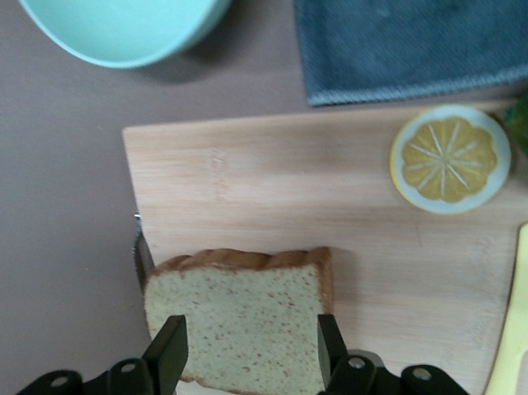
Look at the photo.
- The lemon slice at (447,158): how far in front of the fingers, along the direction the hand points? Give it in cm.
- 2.5 centimetres forward.
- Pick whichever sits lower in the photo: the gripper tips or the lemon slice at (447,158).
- In the photo, the gripper tips appear lower than the lemon slice at (447,158).
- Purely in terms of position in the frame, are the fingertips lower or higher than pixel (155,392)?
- In the frame, the fingertips appear higher than pixel (155,392).
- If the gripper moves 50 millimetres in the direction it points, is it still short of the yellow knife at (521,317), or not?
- nope
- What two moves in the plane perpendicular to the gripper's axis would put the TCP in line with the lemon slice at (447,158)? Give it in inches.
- It's 4.0 inches right and 3.2 inches up.
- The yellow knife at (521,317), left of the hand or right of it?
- Right, I think.
